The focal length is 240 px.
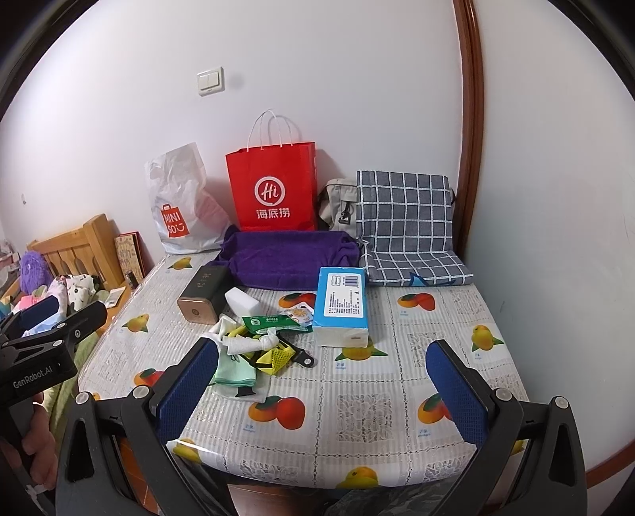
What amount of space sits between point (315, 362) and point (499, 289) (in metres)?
0.553

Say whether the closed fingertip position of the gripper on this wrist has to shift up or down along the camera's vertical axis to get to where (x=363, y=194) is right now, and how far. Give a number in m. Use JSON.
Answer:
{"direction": "up", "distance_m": 0.221}

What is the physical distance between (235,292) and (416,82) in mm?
759

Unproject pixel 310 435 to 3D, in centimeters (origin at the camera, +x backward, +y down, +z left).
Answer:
(-27.9, 22.4, 1.6)

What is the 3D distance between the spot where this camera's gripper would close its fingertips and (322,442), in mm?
238

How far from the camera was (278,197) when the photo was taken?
2.087 ft

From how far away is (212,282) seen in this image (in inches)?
18.31

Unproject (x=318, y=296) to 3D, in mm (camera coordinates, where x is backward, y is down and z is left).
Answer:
(-430, 46, 7)

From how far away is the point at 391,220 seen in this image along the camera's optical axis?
0.594m

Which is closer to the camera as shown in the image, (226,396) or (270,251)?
(226,396)

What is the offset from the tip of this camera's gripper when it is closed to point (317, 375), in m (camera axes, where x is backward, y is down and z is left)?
(-0.231, 0.128, 0.010)

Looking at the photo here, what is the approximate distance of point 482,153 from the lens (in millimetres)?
581

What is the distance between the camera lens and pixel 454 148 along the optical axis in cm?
64.0

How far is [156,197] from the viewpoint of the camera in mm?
549

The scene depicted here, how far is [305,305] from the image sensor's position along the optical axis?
0.495 metres

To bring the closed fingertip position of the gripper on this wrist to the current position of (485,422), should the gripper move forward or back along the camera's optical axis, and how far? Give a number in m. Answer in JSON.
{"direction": "back", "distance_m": 0.074}

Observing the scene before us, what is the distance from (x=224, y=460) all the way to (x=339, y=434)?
0.167 meters

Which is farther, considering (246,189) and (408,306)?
(246,189)

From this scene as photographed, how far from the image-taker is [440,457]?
22.9 cm

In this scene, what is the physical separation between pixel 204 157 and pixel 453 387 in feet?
2.814

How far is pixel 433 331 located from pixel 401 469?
0.859 feet

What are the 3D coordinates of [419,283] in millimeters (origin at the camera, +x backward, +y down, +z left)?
(-515, 29, -215)

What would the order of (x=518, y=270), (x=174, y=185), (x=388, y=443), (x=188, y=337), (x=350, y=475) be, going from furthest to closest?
1. (x=174, y=185)
2. (x=518, y=270)
3. (x=188, y=337)
4. (x=388, y=443)
5. (x=350, y=475)

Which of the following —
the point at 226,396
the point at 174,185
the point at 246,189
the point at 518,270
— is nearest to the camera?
the point at 226,396

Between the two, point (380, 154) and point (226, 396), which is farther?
point (380, 154)

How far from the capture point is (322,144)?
66.5 centimetres

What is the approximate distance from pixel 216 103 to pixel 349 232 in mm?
585
